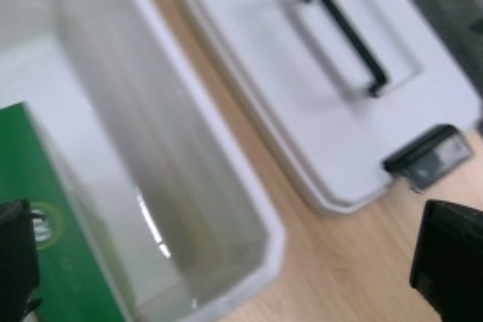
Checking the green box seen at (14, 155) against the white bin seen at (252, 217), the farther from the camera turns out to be the white bin.
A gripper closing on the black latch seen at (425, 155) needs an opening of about 3.3 cm.
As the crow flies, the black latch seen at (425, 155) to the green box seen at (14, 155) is 28.7 cm.
